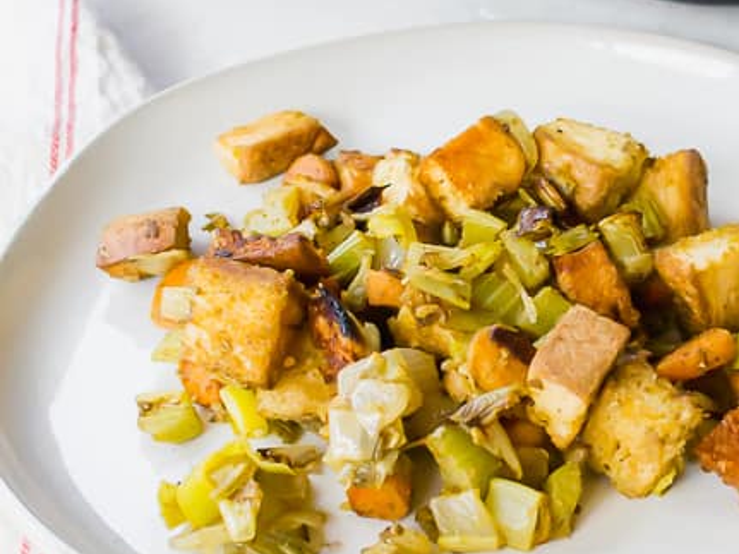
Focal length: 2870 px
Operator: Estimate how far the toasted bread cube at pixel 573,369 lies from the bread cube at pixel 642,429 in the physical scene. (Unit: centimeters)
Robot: about 1.9 cm
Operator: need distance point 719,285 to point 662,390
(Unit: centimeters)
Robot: about 3.4 cm
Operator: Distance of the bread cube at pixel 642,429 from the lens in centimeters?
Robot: about 59.4 cm
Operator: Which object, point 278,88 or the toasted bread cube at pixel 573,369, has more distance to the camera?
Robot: point 278,88
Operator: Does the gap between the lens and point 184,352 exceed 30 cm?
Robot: yes
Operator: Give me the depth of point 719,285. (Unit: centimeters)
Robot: about 62.1 cm
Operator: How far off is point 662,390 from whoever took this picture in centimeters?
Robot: about 59.9 cm
